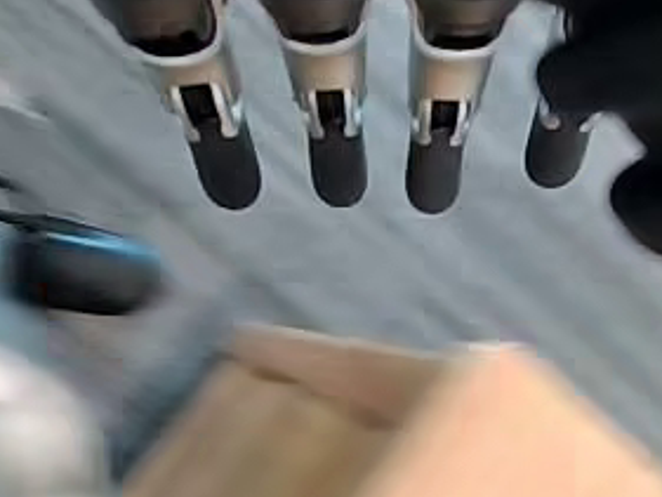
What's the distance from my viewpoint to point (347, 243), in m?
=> 0.705 meters
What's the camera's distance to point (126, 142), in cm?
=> 66.8 centimeters
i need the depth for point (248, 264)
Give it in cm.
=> 68.1 centimeters
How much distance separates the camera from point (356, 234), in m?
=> 0.707 meters
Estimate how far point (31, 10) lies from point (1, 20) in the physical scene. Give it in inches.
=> 1.1 inches
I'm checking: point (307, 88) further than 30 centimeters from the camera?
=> nope
